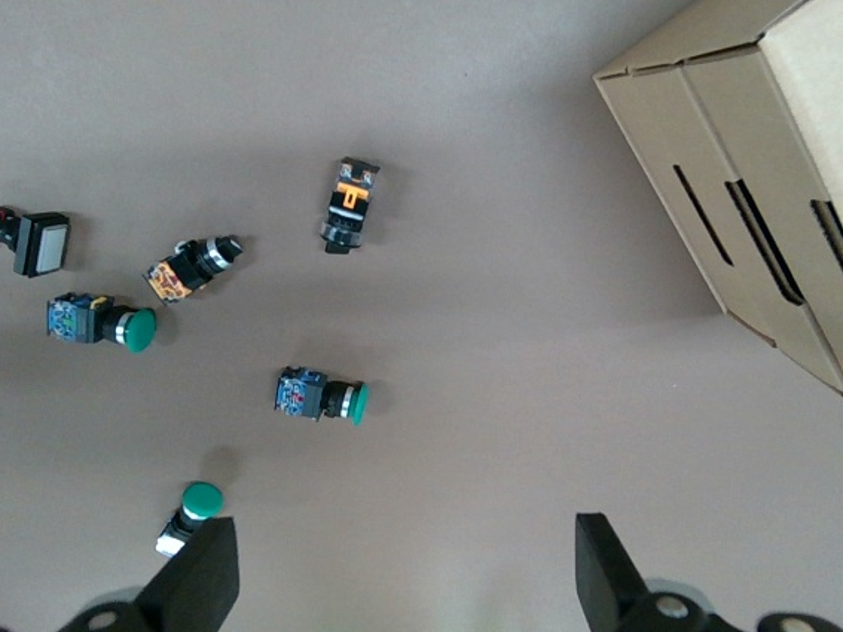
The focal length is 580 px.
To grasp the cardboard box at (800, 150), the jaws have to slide right.
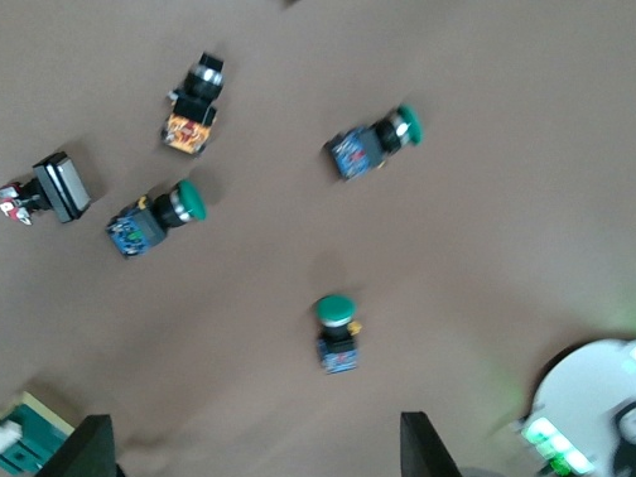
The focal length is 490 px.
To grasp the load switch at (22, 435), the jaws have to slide left.
